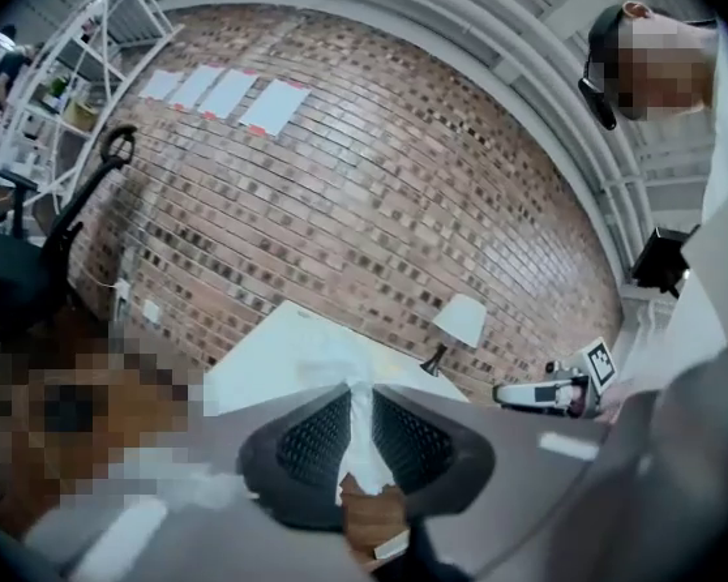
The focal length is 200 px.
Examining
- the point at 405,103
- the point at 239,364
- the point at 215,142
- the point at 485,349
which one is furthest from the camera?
the point at 485,349

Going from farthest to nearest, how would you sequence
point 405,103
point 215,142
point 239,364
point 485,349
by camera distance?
point 485,349
point 405,103
point 215,142
point 239,364

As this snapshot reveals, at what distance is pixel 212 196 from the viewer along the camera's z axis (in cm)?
66.6

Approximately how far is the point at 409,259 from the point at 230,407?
31.70 inches

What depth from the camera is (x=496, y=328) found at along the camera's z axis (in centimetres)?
100.2

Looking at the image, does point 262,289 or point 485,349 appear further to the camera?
point 485,349

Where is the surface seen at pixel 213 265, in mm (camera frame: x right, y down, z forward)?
(-643, -106, 712)

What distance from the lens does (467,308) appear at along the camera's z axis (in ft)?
2.445

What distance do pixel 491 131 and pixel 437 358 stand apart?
1.268 meters

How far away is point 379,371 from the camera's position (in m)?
0.584

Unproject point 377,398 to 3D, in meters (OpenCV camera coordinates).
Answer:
(0.008, 0.060, 0.102)

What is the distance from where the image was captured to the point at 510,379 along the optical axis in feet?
3.615

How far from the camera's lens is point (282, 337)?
1.571 ft

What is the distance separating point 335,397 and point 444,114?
126.1 centimetres

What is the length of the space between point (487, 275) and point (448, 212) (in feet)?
1.281

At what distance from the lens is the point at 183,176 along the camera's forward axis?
620mm

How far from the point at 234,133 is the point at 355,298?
93.4 cm

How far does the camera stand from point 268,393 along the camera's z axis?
279mm

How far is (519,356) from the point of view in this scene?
3.555ft

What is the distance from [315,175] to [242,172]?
32.0 cm

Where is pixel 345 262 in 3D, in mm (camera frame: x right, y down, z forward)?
(-78, -116, 809)

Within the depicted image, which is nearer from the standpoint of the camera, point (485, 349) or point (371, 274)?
point (371, 274)

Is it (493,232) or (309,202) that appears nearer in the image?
(309,202)
